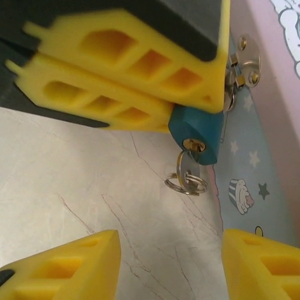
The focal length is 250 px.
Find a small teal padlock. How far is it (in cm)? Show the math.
Pixel: (197, 137)
Opposite edges: (170, 131), (220, 139)
Size in the image = √((220 − 170)² + (139 − 131)²) = 51 px
Actual size ≈ 1.8 cm
Distance from the camera = focal length × actual size ÷ size in the image = 250 × 1.8 ÷ 51 = 8.8 cm
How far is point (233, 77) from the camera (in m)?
0.110
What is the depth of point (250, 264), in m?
0.065
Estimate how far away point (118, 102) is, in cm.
7.5
